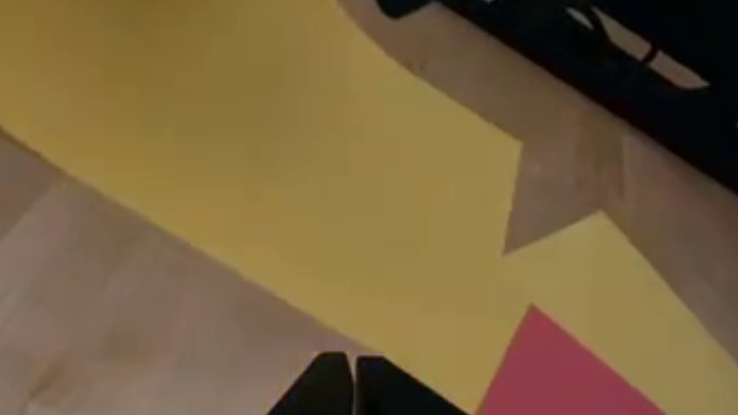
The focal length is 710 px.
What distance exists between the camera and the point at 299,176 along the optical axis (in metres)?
0.372

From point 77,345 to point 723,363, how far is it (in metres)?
0.390

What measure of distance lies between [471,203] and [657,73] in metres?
0.358

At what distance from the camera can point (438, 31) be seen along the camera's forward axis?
1.817 feet

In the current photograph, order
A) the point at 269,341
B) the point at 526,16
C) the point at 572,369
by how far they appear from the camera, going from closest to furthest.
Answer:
the point at 269,341 < the point at 572,369 < the point at 526,16

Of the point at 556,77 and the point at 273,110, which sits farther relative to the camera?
the point at 556,77

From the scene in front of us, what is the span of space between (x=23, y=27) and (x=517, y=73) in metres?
0.368

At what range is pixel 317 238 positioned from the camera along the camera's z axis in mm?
350

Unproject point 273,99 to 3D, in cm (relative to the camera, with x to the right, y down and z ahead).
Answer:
(-5.4, -6.0, 40.0)

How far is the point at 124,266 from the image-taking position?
0.283 m

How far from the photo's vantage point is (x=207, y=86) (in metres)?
0.379

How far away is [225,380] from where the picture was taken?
10.77 inches

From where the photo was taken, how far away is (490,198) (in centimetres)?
44.5

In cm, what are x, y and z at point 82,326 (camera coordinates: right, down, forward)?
(-10.9, 4.5, 25.6)

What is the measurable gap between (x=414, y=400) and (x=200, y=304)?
0.723 ft

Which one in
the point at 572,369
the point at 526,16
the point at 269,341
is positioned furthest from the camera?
the point at 526,16

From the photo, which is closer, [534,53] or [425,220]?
[425,220]

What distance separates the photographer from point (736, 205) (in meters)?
0.622

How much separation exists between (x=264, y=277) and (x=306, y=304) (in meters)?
0.022

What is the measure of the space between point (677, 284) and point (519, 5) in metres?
0.245

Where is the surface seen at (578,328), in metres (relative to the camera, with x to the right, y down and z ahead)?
(0.115, 0.068, 0.408)

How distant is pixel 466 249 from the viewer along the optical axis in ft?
1.322

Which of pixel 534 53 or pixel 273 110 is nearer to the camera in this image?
pixel 273 110
